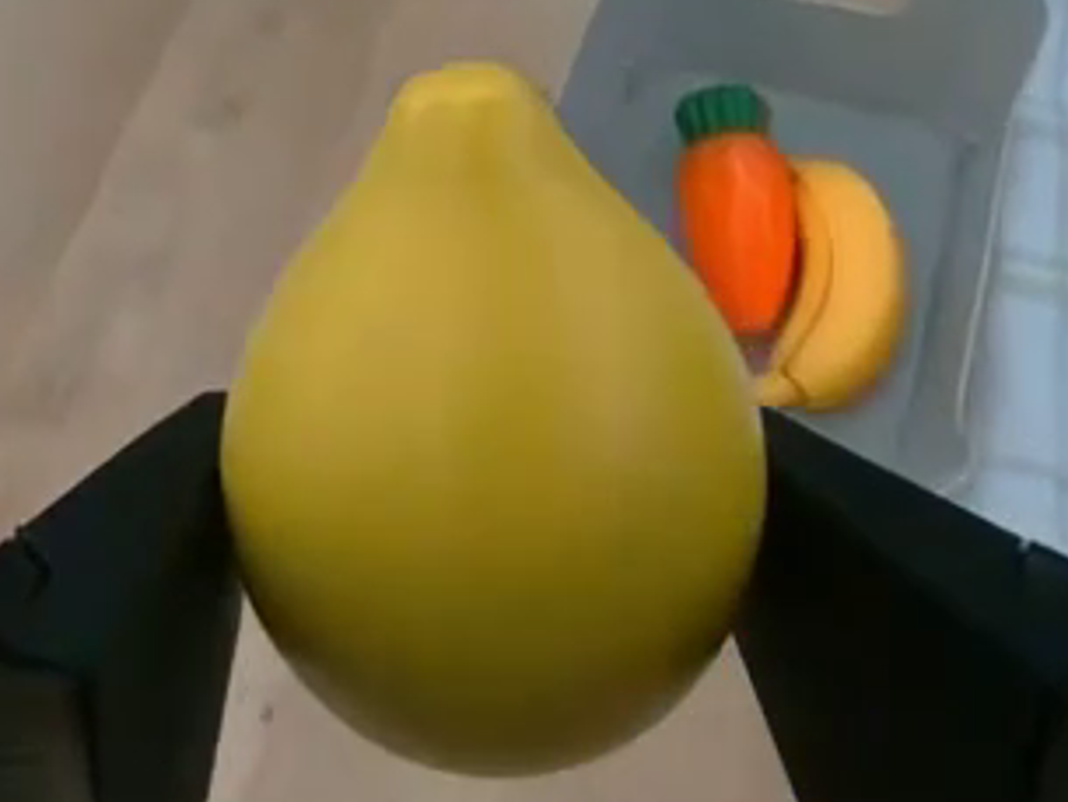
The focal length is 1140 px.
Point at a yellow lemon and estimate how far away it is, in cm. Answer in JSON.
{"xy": [491, 429], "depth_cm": 7.3}
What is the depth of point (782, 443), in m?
0.095
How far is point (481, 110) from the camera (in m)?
0.078
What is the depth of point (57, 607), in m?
0.066
